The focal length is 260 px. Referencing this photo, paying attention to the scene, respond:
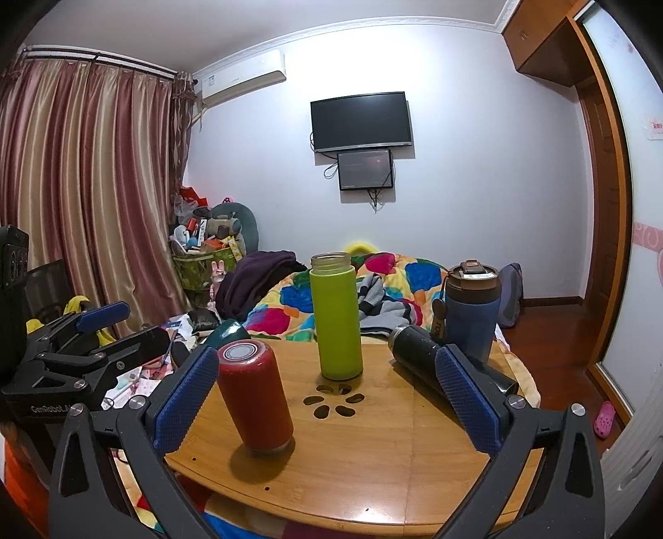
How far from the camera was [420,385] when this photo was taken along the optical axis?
31.9cm

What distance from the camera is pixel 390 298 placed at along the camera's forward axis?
891 millimetres

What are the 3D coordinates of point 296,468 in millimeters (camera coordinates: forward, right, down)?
(209, -30, 201)

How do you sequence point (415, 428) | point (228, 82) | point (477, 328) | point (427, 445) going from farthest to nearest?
point (228, 82), point (477, 328), point (415, 428), point (427, 445)

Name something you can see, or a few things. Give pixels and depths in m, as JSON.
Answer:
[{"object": "blue lidded tumbler", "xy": [473, 311], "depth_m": 0.287}]

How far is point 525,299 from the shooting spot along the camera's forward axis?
68.16 inches

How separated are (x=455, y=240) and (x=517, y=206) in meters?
0.635

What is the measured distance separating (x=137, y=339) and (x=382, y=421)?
0.271 meters

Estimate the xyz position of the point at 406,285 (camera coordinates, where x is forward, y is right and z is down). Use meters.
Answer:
(1.001, 0.327, 0.040)

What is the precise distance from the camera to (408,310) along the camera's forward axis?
0.713m

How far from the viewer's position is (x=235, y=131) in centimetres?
197.2

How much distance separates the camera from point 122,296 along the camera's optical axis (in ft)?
4.709

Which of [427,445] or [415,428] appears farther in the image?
[415,428]

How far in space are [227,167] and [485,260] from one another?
2.370 m

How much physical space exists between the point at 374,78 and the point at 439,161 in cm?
84.6

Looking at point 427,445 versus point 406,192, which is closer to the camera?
point 427,445

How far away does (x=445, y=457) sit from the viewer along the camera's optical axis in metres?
0.194

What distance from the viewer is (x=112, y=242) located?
136.0 cm
